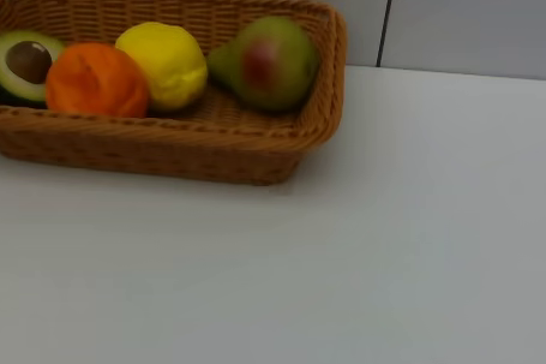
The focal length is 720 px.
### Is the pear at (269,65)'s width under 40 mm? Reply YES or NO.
NO

